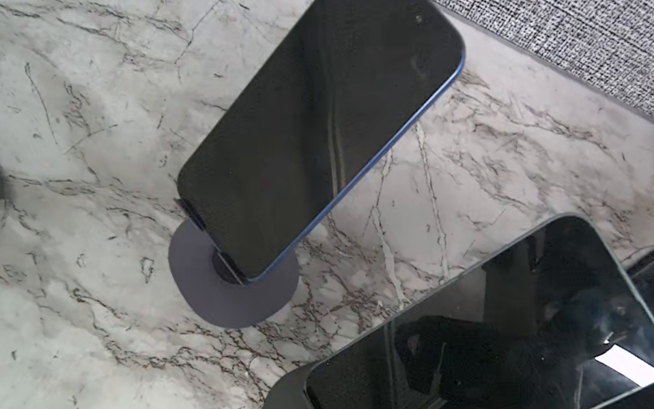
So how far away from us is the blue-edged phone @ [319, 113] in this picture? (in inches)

8.8

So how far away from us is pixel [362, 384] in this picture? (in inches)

8.1

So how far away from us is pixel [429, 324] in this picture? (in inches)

7.8

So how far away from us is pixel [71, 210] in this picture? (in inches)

11.1

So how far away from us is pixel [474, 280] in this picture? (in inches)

7.6

